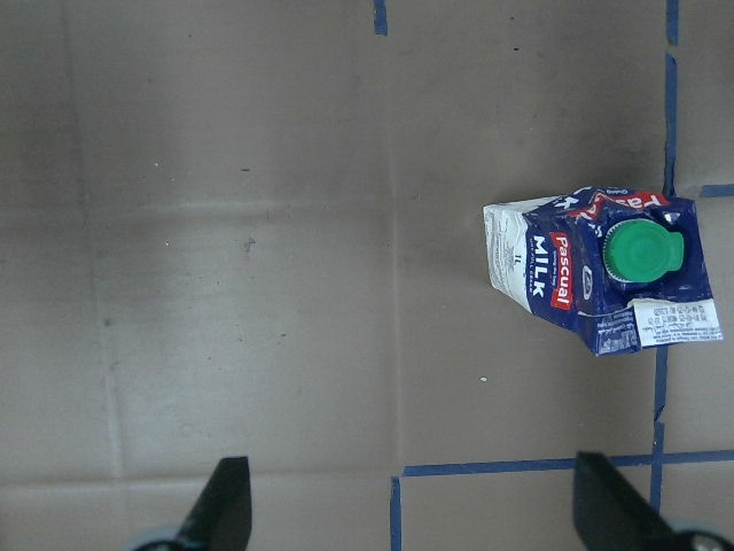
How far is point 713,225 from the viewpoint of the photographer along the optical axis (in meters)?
0.46

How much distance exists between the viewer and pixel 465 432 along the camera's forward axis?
0.47m

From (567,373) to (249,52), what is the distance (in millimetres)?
382

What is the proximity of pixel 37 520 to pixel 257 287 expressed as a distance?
0.30 meters

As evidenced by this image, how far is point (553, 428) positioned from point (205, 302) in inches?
12.80

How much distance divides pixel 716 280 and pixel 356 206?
0.32 m

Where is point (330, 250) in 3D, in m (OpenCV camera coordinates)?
(-0.033, -0.021, 0.452)

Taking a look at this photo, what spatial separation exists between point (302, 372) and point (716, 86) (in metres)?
0.42

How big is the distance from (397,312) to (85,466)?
31.0 centimetres

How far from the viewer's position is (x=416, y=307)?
0.46m

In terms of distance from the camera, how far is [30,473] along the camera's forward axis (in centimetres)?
47.4

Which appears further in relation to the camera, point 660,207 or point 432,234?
point 432,234

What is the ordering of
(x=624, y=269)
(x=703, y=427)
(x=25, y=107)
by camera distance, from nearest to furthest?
(x=624, y=269) → (x=25, y=107) → (x=703, y=427)

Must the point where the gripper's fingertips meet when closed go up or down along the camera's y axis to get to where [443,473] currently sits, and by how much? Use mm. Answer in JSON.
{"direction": "down", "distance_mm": 120}

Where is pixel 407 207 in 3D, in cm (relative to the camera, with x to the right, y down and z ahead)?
(3.2, -5.7, 44.8)

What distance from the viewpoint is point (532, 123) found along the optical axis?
0.44 meters

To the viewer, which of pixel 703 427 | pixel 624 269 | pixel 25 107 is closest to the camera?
pixel 624 269

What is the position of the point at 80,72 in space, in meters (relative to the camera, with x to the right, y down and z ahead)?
(-0.233, -0.164, 0.429)

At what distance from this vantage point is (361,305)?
0.46 m

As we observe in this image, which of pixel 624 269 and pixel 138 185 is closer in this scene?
pixel 624 269

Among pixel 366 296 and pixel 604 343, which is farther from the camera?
pixel 366 296

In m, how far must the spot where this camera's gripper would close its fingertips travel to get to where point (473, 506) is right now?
0.37

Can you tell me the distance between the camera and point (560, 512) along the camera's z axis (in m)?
0.49

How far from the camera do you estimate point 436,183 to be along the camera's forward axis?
446 mm

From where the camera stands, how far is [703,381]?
0.47 metres

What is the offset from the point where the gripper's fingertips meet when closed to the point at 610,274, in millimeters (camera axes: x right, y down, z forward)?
(111, -58, 111)

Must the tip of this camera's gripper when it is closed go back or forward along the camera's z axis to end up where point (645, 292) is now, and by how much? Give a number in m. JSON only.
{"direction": "forward", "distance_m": 0.114}
